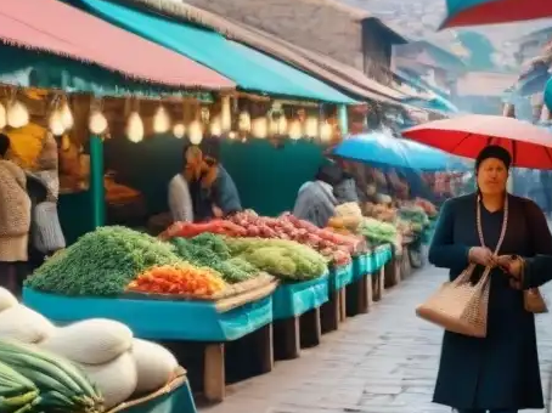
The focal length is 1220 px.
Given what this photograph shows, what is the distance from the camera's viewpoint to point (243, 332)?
9863 mm

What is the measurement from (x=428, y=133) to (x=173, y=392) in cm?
228

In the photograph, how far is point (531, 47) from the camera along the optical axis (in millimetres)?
68554

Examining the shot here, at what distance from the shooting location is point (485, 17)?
4027 millimetres

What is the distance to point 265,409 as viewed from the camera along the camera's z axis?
900cm

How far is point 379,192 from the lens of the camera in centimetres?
2333

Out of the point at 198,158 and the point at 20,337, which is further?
the point at 198,158

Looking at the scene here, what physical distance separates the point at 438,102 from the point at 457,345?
1359 inches

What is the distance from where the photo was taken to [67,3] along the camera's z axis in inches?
539

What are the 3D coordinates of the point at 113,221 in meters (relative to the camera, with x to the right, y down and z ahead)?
(-2.34, 0.22, 17.53)

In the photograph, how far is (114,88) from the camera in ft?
35.7

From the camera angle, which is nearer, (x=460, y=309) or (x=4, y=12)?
(x=460, y=309)

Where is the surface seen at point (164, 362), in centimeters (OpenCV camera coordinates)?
(-59, 83, 648)

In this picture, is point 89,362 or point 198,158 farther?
point 198,158

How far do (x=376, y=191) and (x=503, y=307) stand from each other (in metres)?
16.1

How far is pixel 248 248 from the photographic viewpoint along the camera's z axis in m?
11.7

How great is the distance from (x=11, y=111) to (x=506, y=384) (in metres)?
4.73

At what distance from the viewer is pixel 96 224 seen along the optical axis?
15525 mm

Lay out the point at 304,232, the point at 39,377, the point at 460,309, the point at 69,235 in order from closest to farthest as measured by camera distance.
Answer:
1. the point at 39,377
2. the point at 460,309
3. the point at 304,232
4. the point at 69,235

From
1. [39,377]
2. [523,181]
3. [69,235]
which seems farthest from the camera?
[523,181]

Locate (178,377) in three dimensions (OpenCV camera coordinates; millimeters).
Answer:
(-544, 949, 6776)

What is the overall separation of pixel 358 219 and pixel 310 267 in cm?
476

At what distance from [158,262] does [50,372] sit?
4.63 metres
